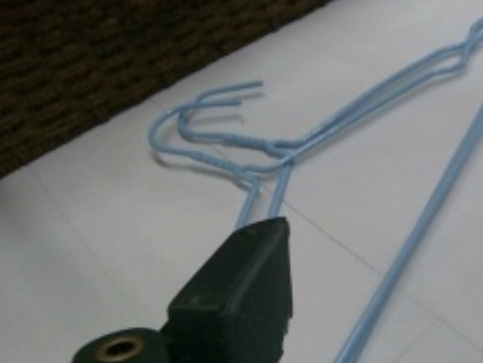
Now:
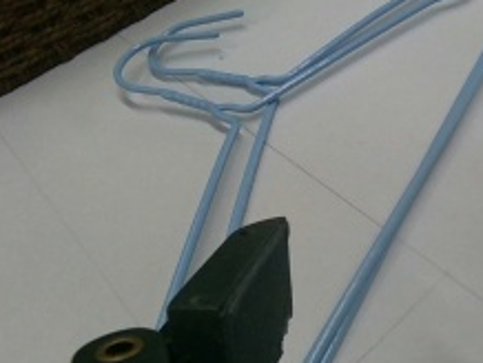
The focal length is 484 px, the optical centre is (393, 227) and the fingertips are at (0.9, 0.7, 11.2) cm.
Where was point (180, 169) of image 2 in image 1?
[206, 222]
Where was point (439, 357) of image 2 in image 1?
out of view
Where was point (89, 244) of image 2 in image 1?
[125, 289]
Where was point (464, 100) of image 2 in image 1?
[457, 164]
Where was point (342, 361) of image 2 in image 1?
out of view
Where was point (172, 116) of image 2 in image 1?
[199, 175]
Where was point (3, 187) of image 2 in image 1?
[47, 235]
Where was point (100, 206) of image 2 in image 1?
[135, 255]
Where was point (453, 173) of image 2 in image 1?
[447, 229]
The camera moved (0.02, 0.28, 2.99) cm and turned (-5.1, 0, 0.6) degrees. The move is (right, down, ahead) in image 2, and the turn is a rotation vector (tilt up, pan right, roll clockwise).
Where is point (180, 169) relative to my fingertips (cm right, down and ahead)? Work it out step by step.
Match in image 1: (206, 222)
Lens distortion: small
Without the rotation = (206, 222) rotated by (5.1, 0, -0.6) degrees = (205, 181)
Shift in x = 205 - 180 = 25 px
Pixels from centre = 205 - 393 = -188 px
Depth = (focal length * move right - pixels from centre * move ahead) / shift = (484 * 0.02 - (-188) * 2.99) / 25 = (9.68 - (-562.12)) / 25 = 571.8 / 25 = 22.9 cm
Right of the camera = (x - centre x) * depth / focal length = (180 - 393) * 22.9 / 484 = -10.1 cm
Down from the camera = (y - centre y) * depth / focal length = (169 - 227) * 22.9 / 484 = -2.7 cm
From the fingertips = (right, down, depth) - fingertips = (-10.1, -2.7, 22.9) - (0.9, 0.7, 11.2) = (-11.0, -3.4, 11.7) cm
Between the fingers? no
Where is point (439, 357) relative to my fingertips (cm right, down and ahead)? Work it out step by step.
Match in image 1: out of view, so can't triangulate
Depth ≈ 15.9 cm
Right of the camera = (x - centre x) * depth / focal length = (439 - 393) * 15.9 / 484 = 1.5 cm
Down from the camera = (y - centre y) * depth / focal length = (357 - 227) * 15.9 / 484 = 4.3 cm
From the fingertips = (right, down, depth) - fingertips = (1.5, 4.3, 15.9) - (0.9, 0.7, 11.2) = (0.6, 3.6, 4.7) cm
Between the fingers? no
